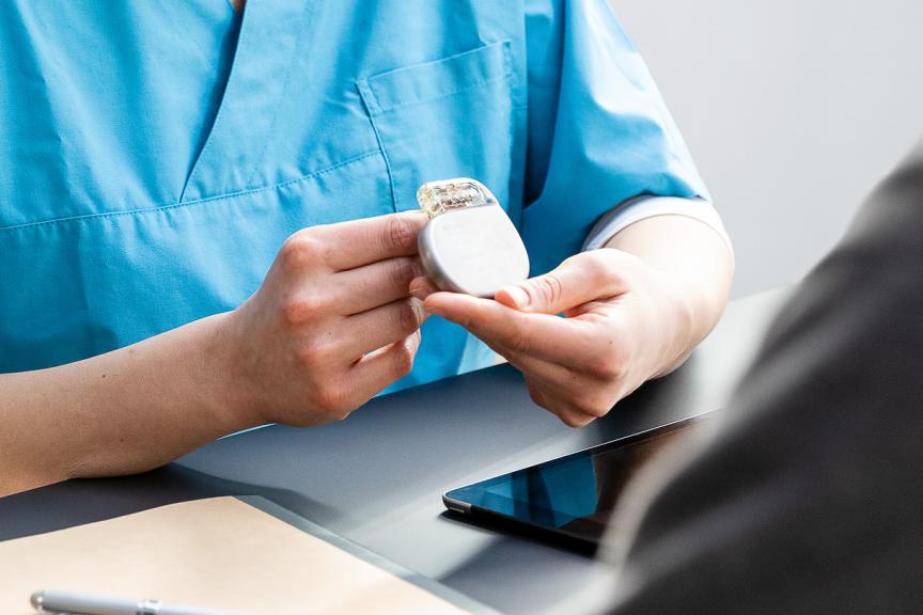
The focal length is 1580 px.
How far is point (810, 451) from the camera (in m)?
0.469
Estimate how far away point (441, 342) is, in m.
1.082
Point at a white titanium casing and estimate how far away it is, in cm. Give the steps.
Location: (469, 239)
Endpoints: (431, 182), (501, 287)
Size in the image = sqrt((501 - 431)**2 + (287 - 182)**2) = 126 px
Actual size ~ 6.4 cm
Distance from the camera = focal length * actual size / size in the image = 1580 * 6.4 / 126 = 80.3 cm
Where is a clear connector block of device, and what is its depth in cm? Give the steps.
Location: (453, 195)
Endpoints: (417, 198), (491, 193)
Size in the image = sqrt((491 - 417)**2 + (198 - 193)**2) = 74 px
Actual size ~ 3.9 cm
Distance from the camera = focal length * actual size / size in the image = 1580 * 3.9 / 74 = 83.3 cm
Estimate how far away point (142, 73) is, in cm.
96.0
